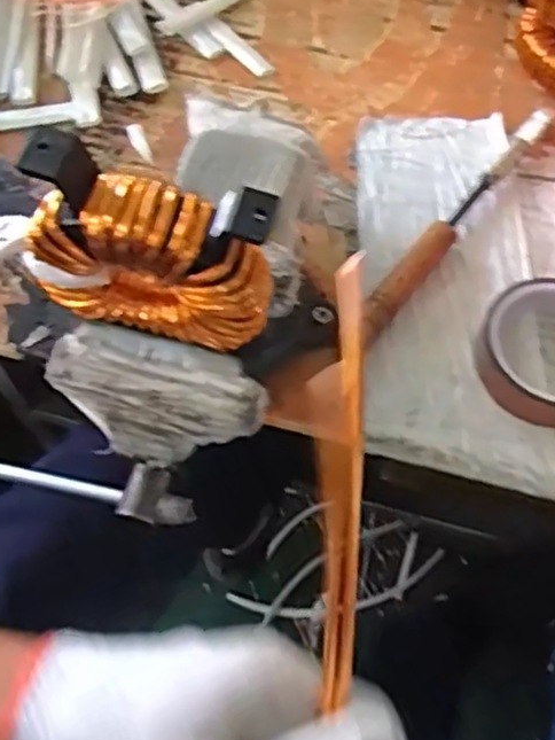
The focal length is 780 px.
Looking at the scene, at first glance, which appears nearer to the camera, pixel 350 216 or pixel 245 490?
pixel 350 216

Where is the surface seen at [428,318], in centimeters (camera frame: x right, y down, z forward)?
(10.5, -3.7, 54.1)

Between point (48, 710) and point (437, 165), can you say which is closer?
point (48, 710)

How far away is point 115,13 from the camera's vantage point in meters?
0.617

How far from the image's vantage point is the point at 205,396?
376 mm

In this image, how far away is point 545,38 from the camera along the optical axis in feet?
2.027

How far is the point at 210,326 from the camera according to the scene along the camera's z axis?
0.372 meters

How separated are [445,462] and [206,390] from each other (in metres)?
0.191

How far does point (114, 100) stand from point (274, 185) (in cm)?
24.7

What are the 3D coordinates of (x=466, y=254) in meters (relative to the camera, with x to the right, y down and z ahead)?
(0.136, -0.085, 0.557)

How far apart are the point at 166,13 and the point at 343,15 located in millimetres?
158

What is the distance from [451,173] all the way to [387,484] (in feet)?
2.126

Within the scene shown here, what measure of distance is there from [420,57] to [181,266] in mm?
437

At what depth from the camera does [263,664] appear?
0.978ft

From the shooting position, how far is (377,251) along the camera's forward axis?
1.823ft

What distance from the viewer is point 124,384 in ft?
1.250

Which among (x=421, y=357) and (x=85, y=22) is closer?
(x=421, y=357)

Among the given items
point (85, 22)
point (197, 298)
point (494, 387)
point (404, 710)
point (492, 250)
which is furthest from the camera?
point (404, 710)

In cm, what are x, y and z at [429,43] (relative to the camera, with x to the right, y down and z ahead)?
(13.5, -29.0, 66.4)

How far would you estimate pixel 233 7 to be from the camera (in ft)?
2.211

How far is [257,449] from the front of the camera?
96.8cm

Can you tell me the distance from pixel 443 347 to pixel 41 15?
0.436 metres

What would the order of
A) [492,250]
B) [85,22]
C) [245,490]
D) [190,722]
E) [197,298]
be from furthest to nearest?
[245,490], [85,22], [492,250], [197,298], [190,722]
